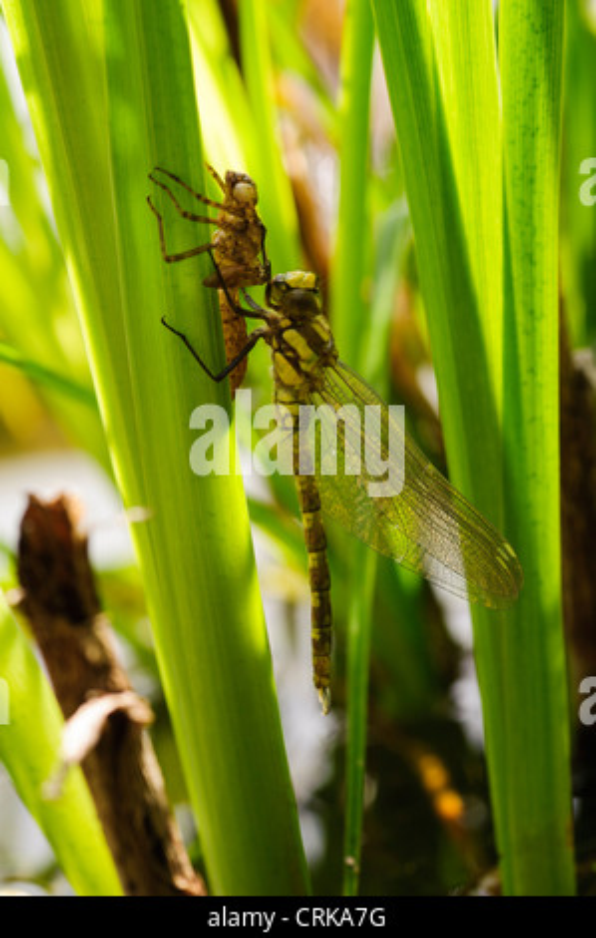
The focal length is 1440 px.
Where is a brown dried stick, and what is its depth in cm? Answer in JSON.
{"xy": [98, 703], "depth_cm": 21.0}
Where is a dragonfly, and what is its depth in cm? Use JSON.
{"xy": [345, 481], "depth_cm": 25.1}
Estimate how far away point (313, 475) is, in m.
0.249
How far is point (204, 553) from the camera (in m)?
0.199
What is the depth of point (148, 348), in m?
0.192
